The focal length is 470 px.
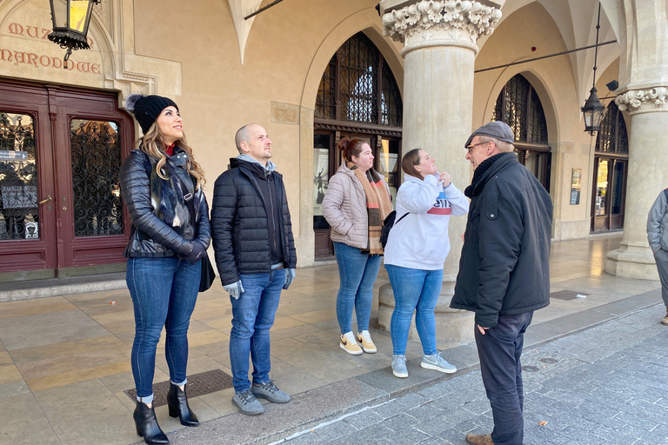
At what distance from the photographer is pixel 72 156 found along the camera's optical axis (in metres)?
6.99

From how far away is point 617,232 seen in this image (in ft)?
56.8

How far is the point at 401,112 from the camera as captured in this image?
437 inches

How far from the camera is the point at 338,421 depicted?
3.13 meters

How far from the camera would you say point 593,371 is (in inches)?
161

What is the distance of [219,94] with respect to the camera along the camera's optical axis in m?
7.87

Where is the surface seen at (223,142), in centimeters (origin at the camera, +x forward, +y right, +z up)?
(797, -187, 134)

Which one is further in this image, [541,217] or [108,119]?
[108,119]

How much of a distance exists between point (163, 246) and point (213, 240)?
15.5 inches

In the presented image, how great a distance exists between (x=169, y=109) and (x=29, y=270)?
5405mm

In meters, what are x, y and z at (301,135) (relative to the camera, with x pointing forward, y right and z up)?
(8.89, -0.61, 1.64)

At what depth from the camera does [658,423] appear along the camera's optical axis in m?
3.15

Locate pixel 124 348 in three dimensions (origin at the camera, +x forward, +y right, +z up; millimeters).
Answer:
(4391, -1939, -1165)

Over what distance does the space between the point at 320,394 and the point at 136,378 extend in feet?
4.27

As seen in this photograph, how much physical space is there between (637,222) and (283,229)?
25.9 feet

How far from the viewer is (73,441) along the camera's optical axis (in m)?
2.72

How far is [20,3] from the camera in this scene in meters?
6.14

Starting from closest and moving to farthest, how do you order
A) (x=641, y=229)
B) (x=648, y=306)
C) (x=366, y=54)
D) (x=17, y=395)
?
(x=17, y=395)
(x=648, y=306)
(x=641, y=229)
(x=366, y=54)

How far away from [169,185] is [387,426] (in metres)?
2.04

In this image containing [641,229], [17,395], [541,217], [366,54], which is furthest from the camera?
[366,54]

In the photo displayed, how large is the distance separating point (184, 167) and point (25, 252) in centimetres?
527

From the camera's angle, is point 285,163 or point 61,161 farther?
point 285,163

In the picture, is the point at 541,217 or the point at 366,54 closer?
the point at 541,217
